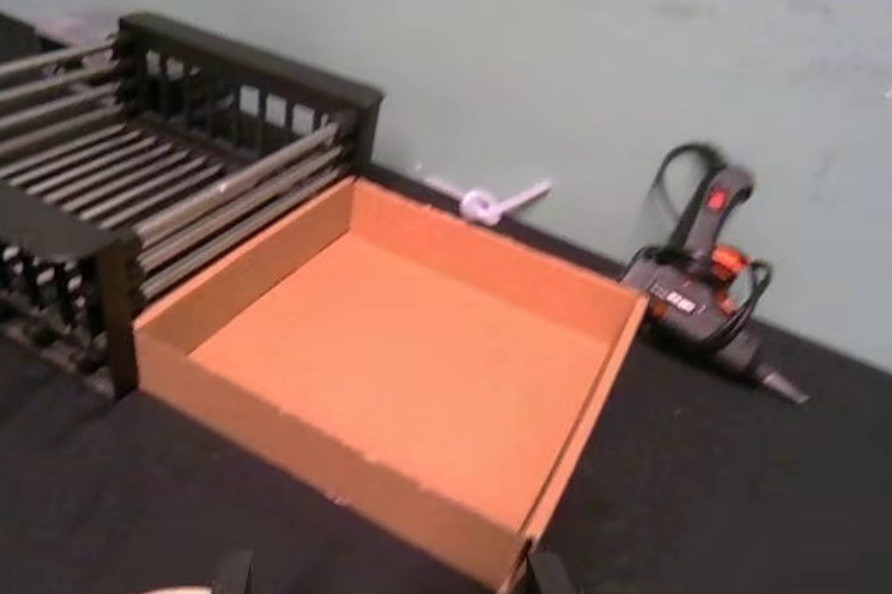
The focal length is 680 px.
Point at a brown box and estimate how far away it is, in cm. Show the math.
Location: (417, 362)
Endpoints: (224, 258), (581, 449)
Apparent span = sqrt((581 - 224)^2 + (449 - 258)^2) = 405 px
Physical span: about 20.0 cm
Distance = focal length * physical span / apparent span = 680 * 20.0 / 405 = 33.6 cm
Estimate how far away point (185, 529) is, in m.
0.272
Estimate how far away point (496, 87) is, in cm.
46.8
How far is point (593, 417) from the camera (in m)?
0.298
